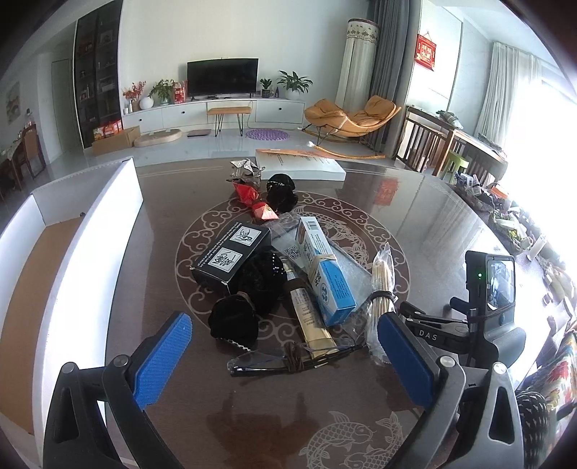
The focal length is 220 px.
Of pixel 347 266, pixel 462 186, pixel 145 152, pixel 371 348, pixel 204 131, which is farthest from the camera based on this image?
pixel 204 131

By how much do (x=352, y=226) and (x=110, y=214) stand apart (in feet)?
1.278

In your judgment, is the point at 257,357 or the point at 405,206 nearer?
the point at 257,357

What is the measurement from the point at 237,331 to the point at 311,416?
0.111 metres

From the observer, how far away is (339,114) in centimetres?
161.7

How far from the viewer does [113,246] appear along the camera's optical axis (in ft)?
0.807

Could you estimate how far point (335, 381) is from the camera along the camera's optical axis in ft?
0.648

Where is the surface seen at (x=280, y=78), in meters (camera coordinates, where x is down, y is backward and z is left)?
(-2.179, -2.157, 0.033)

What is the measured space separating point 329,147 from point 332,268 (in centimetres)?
223.9

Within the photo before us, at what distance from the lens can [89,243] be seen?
184 millimetres

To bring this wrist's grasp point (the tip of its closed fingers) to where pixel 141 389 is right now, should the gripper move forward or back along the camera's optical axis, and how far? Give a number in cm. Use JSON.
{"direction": "back", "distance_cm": 7.4}

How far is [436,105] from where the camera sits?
173.4 centimetres

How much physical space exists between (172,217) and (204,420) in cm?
31.5

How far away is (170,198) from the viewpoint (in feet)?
1.288

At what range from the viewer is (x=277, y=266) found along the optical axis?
0.252m

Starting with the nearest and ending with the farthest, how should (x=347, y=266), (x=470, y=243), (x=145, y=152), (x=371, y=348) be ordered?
(x=371, y=348)
(x=347, y=266)
(x=470, y=243)
(x=145, y=152)

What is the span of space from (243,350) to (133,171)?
0.352 meters

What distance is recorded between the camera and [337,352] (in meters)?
0.218

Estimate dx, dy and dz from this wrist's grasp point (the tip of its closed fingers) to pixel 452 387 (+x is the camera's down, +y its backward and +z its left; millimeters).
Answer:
(10, 82, -57)

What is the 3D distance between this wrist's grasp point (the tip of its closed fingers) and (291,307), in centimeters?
12.9

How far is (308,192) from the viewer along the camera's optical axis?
449 mm

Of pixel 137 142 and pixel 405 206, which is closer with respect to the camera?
pixel 405 206

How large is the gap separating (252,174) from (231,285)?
26.0cm

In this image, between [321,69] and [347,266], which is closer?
[347,266]

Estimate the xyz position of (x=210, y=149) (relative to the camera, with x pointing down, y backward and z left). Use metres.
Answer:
(-1.007, -1.929, 0.703)

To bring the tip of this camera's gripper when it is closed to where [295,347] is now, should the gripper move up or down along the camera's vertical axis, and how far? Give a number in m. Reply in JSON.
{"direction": "down", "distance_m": 0.063}

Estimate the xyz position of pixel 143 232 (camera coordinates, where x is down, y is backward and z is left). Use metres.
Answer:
(-0.036, -0.321, 0.231)
